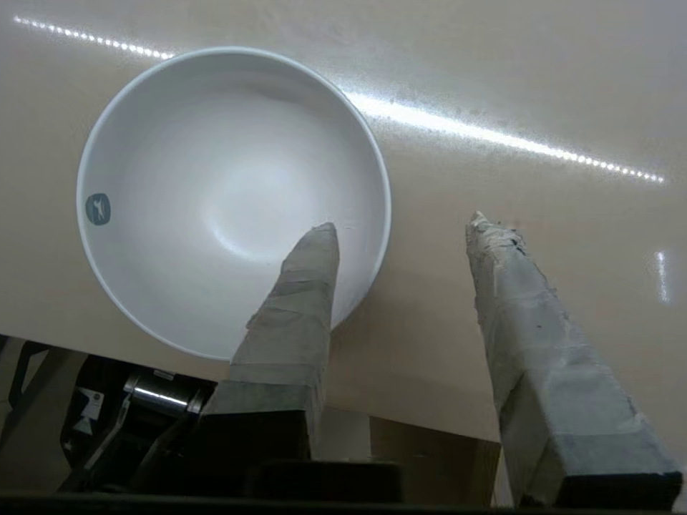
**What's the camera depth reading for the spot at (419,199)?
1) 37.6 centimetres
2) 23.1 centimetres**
2) 23.1 centimetres

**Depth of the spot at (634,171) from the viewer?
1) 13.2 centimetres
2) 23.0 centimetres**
2) 23.0 centimetres

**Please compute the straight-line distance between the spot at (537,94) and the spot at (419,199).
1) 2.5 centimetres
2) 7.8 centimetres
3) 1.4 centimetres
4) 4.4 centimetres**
2) 7.8 centimetres

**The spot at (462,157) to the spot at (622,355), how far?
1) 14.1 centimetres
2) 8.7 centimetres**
1) 14.1 centimetres

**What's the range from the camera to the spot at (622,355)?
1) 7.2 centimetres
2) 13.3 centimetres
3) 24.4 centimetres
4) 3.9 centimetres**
3) 24.4 centimetres

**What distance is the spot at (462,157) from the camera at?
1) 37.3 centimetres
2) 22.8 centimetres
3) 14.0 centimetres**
2) 22.8 centimetres

